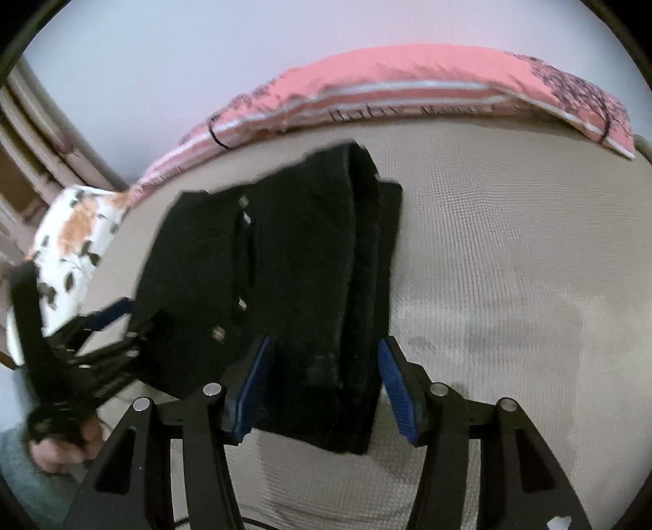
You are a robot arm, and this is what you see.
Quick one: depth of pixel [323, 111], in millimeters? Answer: around 264 millimeters
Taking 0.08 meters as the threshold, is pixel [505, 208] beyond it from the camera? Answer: yes
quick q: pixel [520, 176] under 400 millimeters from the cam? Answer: yes
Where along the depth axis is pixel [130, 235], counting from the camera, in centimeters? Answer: around 40.0 centimeters
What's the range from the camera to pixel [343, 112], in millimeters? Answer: around 261 millimeters
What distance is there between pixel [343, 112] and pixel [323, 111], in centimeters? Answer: around 2.5 centimeters
